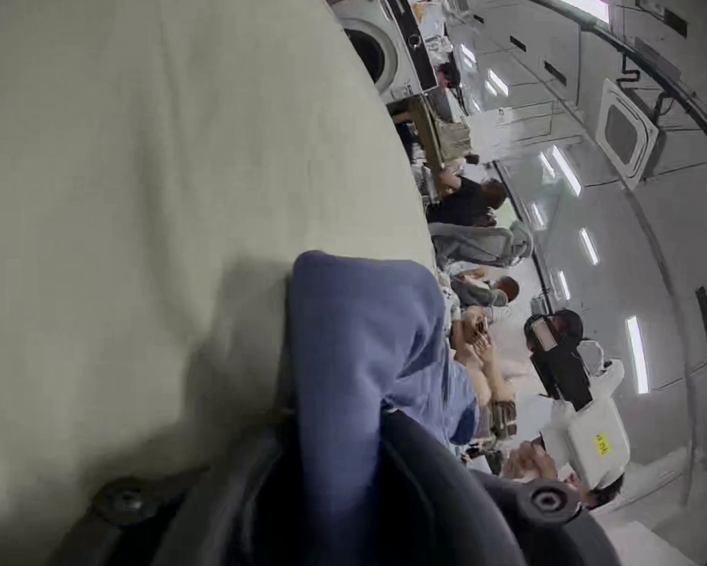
Compute the depth of the point at (386, 97) in camera coordinates. Report lengths in mm.
1161
Depth check: is the point at (432, 78) in front of the point at (447, 152) from the camera's point of view? Reply YES or NO.
YES
Work out how far the point at (383, 70) is from the camera's viewpoint. Report lengths in mm.
1033
Please compare the point at (401, 73) and the point at (458, 141) and say which is nearer to the camera.
point at (401, 73)
What's the depth to the point at (454, 144), in mm?
1451
distance the point at (401, 73) and the point at (386, 97)
Report lengths in mm.
153
